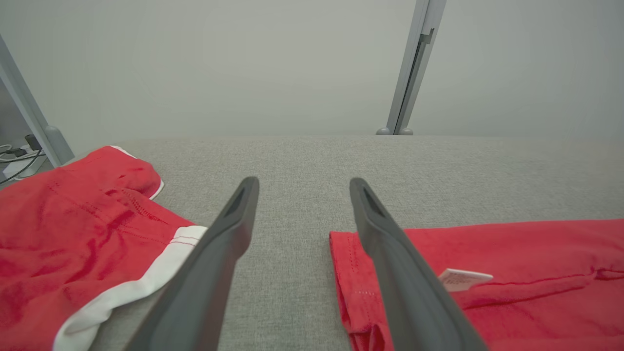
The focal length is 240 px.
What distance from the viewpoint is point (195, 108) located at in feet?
2.092

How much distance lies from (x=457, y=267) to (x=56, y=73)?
90.2 centimetres

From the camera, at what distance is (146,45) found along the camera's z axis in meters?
0.542

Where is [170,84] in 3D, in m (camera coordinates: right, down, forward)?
(-0.356, -0.218, 0.597)

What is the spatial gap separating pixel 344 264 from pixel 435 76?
619 millimetres

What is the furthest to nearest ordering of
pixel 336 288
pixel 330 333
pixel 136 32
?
pixel 136 32 → pixel 336 288 → pixel 330 333

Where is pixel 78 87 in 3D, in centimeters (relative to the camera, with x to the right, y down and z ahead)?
(-60.0, -21.4, 58.7)

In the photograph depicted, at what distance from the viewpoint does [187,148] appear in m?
0.349

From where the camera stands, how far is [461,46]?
570 millimetres

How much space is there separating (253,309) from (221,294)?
0.113 meters

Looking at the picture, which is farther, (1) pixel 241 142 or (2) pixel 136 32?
(2) pixel 136 32

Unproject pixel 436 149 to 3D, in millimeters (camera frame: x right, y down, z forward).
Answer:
(189, -30, 355)

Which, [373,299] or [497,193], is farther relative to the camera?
[497,193]

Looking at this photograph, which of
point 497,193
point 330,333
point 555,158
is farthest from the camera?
point 555,158

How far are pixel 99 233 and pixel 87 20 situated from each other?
599 mm

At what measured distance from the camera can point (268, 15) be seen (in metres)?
0.520

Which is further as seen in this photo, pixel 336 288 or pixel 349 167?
pixel 349 167

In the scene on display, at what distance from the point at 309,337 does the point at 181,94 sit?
0.647 metres

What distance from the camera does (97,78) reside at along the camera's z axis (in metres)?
0.577

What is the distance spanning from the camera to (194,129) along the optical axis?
674mm

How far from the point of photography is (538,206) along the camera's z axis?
0.812 feet

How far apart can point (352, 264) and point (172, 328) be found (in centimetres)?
14.1

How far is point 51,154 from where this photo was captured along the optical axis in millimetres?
684
